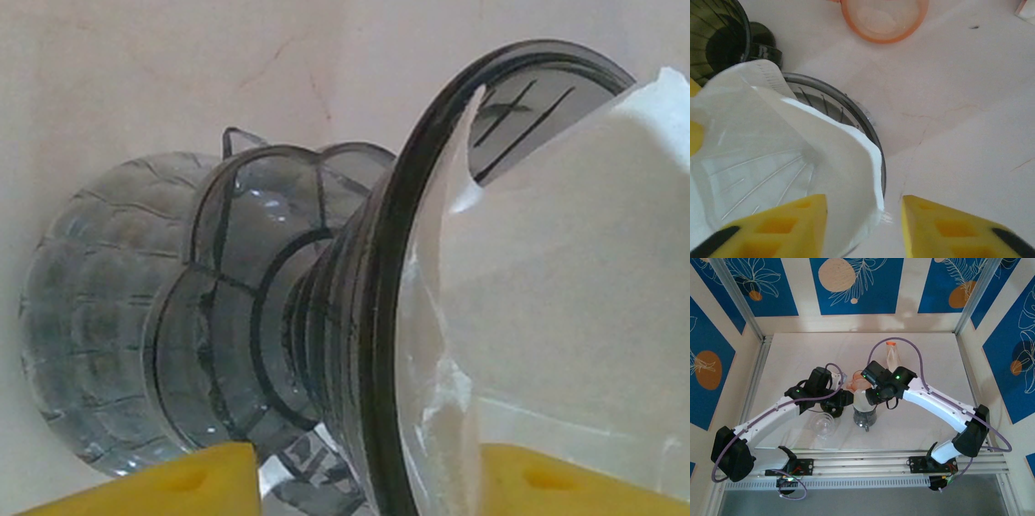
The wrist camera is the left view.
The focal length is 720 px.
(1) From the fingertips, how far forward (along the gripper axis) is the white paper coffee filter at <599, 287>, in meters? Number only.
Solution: 0.060
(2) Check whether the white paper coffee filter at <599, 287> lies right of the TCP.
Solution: Yes
